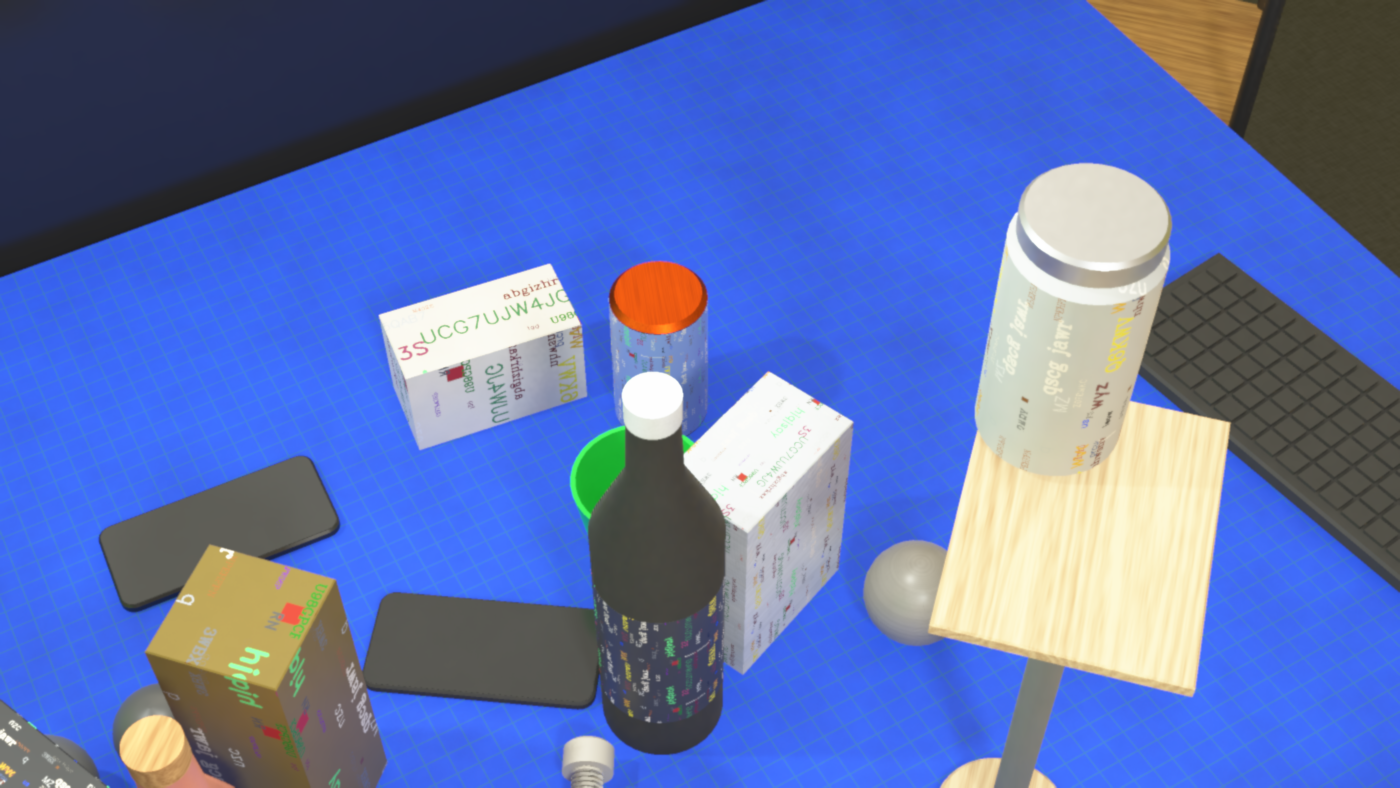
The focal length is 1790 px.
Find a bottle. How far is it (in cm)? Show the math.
Position in the image: (658, 582)
Edge pixels: (590, 563), (724, 563)
Apparent size = 724 - 590 = 134 px
True size ~ 7.3 cm
Depth = focal length * true size / apparent size = 1790 * 7.3 / 134 = 97.5 cm
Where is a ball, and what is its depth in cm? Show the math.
Position in the image: (905, 591)
Edge pixels: (903, 643), (906, 541)
Apparent size = sqrt((906 - 903)**2 + (643 - 541)**2) = 102 px
True size ~ 6.3 cm
Depth = focal length * true size / apparent size = 1790 * 6.3 / 102 = 110.6 cm
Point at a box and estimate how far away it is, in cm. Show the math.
Position in the image: (267, 677)
Edge pixels: (167, 701), (355, 648)
Apparent size = sqrt((355 - 167)**2 + (701 - 648)**2) = 195 px
True size ~ 10.2 cm
Depth = focal length * true size / apparent size = 1790 * 10.2 / 195 = 93.6 cm
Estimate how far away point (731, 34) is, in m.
1.544
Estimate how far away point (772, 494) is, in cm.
103.2
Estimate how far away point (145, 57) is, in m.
1.312
